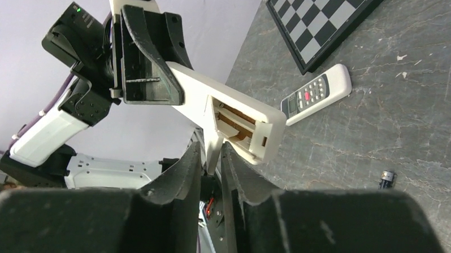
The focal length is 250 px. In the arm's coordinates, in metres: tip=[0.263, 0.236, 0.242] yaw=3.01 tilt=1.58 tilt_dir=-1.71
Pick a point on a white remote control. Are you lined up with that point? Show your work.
White remote control: pixel (328, 87)
Where the gripper would land if it went straight down: (418, 210)
Error right in the image ~ -0.024 m
Error up in the image ~ 0.187 m
Image right, in the arm's axes = (cos(yaw), sin(yaw)) = (cos(3.01), sin(3.01)) = (-0.991, 0.131)
Image up, in the arm's axes = (-sin(yaw), cos(yaw)) = (-0.131, -0.991)
Move = error right * image right + error up * image up = -0.024 * (-0.991, 0.131) + 0.187 * (-0.131, -0.991) = (-0.001, -0.188) m
Target = tip + move = (0.263, 0.236) + (-0.001, -0.188) = (0.262, 0.048) m
Distance to move = sqrt((-0.001)**2 + (-0.188)**2) = 0.188 m
Lined up (within 0.02 m)? 0.188 >= 0.02, so no
